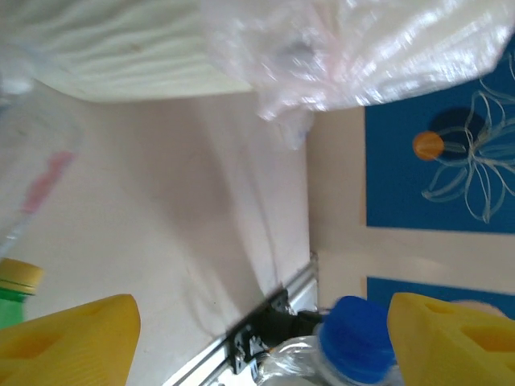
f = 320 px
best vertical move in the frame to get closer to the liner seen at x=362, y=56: up
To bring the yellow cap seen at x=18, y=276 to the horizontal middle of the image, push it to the right.
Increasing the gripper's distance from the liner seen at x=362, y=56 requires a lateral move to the left.
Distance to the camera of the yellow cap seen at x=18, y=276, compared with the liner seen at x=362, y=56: farther.
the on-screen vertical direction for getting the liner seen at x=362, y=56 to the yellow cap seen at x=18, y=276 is down
